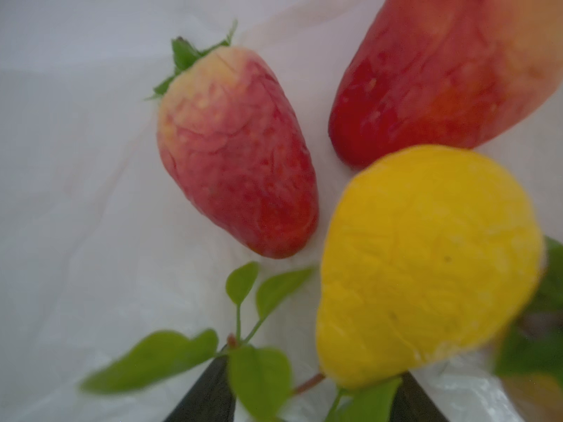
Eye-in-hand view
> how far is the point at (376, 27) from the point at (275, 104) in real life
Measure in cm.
4.2 centimetres.
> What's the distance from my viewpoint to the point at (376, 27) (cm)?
7.8 centimetres.
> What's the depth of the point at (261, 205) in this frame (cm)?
7.8 centimetres.
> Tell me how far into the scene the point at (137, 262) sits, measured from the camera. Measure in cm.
13.5 centimetres.
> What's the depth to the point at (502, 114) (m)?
0.065 metres.
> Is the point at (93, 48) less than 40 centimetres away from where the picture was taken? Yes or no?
Yes.
